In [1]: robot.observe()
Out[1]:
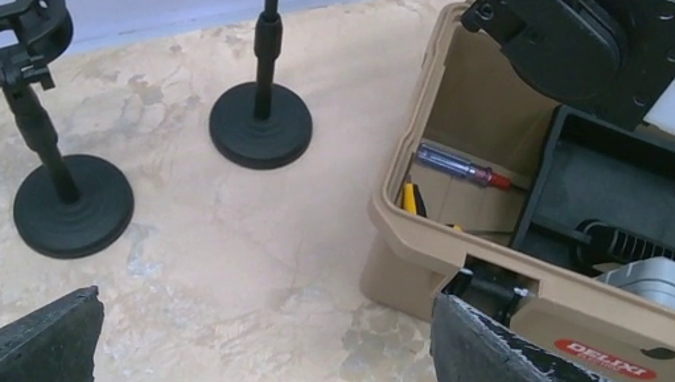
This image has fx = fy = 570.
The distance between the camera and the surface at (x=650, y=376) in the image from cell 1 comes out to 44.7 centimetres.
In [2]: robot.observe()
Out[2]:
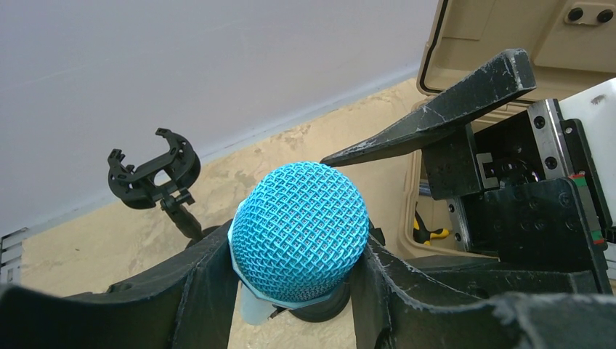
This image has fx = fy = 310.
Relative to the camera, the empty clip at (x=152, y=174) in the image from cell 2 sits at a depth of 36.8 centimetres.
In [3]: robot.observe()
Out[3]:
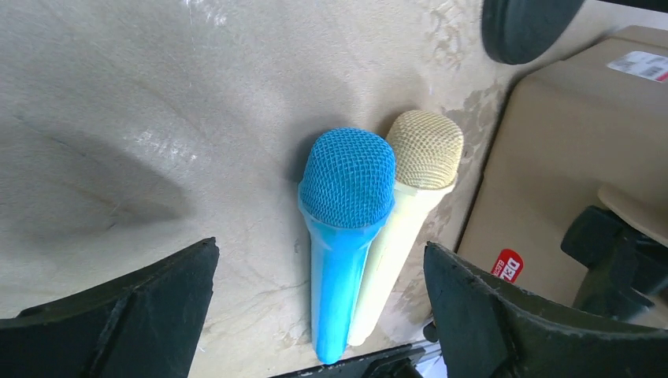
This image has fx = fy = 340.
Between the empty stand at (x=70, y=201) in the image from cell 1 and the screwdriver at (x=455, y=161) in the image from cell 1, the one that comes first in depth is the empty stand.
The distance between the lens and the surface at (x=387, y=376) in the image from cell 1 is 49.4 centimetres.
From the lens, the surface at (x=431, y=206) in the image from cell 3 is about 20.4 centimetres away.
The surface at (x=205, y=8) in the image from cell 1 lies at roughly 69.1 centimetres from the camera.
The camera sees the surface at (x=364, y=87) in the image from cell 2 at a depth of 72.1 centimetres.
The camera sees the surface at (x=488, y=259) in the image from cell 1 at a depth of 37.1 centimetres.
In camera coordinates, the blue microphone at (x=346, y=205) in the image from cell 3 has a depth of 15.5 centimetres.
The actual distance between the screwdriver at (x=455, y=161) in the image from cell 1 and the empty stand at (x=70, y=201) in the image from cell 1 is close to 38.4 centimetres.
